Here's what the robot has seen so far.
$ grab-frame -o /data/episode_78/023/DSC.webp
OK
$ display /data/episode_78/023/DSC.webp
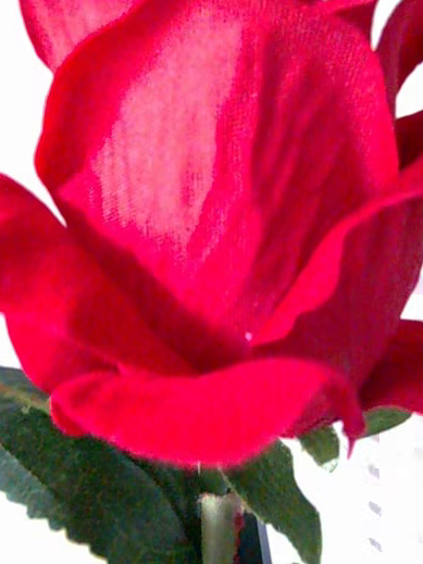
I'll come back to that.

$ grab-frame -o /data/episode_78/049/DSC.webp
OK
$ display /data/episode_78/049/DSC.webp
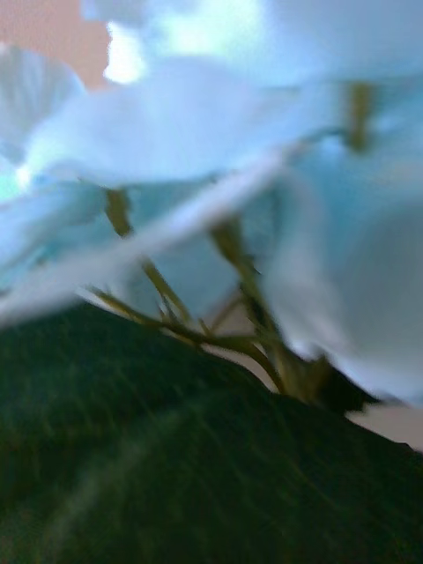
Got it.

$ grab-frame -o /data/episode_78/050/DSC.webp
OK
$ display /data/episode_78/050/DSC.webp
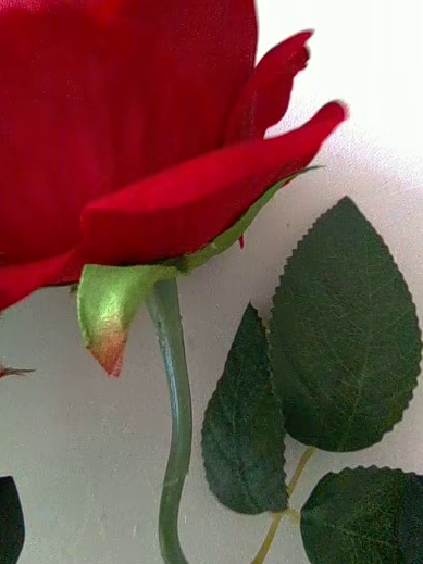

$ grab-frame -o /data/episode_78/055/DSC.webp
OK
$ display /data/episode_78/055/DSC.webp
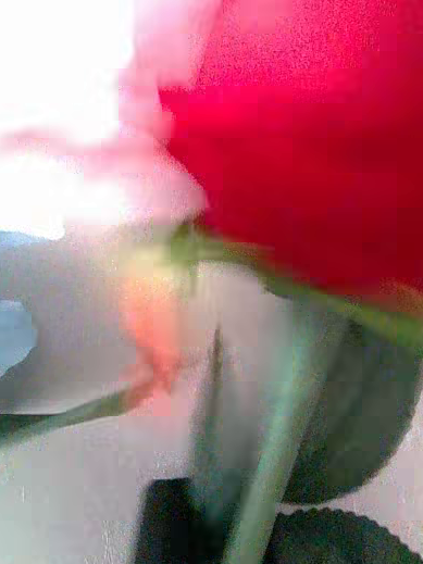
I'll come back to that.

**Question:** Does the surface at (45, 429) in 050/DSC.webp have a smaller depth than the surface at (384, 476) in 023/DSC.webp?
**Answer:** yes

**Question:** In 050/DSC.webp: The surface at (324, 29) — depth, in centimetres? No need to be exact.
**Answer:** 14 cm

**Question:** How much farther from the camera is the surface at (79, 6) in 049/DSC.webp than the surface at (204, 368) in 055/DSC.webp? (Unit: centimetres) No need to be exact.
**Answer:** 2 cm

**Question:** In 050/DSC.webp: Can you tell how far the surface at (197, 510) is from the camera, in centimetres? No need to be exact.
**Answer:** 13 cm

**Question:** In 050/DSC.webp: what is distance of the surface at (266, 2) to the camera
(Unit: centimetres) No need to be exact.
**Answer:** 14 cm

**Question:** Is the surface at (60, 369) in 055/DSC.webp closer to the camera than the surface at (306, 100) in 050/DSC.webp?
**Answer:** yes

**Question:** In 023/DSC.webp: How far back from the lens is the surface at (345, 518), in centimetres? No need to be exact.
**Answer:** 30 cm

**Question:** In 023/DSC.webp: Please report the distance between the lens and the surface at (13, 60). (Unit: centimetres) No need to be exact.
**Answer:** 24 cm

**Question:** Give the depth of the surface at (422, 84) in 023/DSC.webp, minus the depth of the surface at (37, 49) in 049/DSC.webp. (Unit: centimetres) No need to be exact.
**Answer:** 21 cm

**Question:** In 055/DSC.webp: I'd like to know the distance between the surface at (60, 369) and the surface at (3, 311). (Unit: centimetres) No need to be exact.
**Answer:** 2 cm

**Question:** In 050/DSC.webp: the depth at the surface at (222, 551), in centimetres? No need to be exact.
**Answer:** 13 cm

